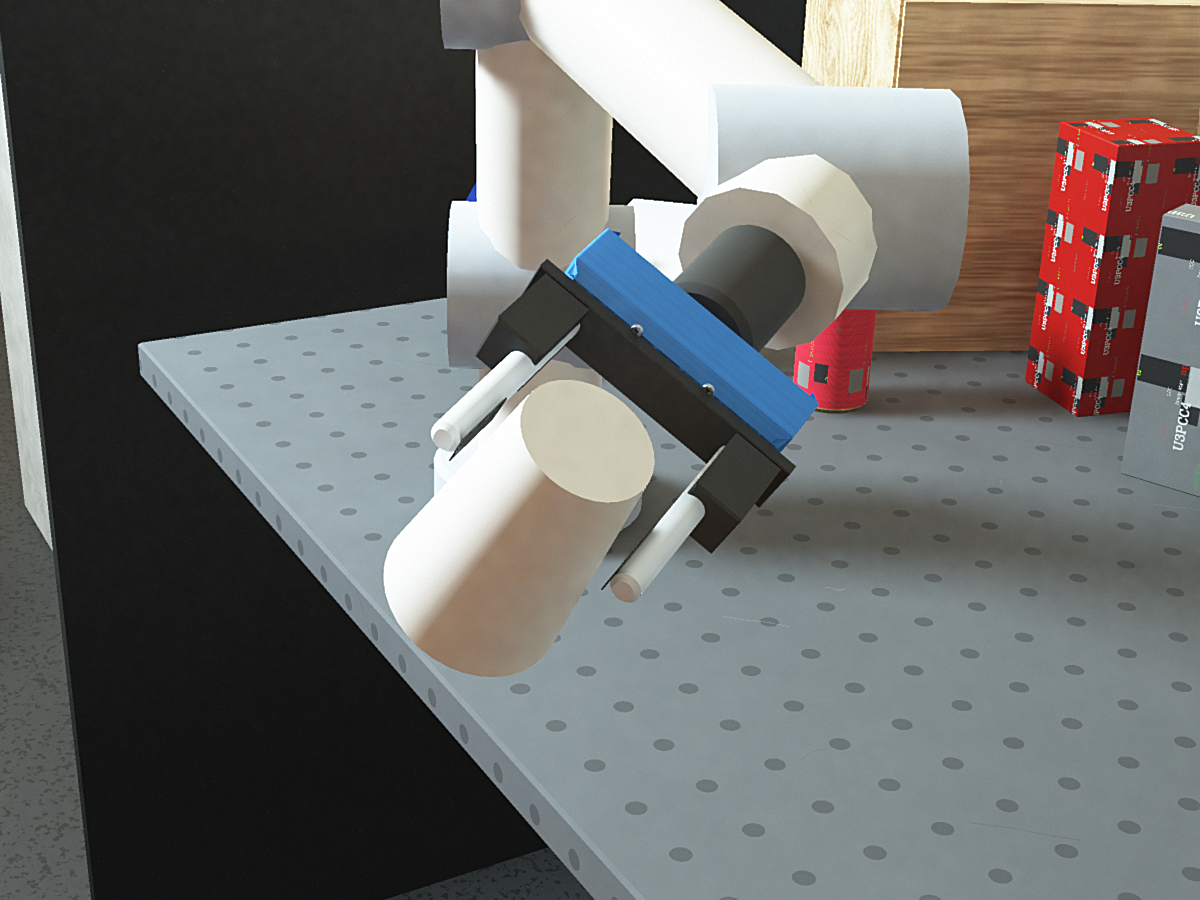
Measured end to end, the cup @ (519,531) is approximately 11.0cm.
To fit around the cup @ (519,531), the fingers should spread 5.6cm.
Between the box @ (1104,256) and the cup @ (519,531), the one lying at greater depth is the box.
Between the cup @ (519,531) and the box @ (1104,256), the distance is 74.0cm.
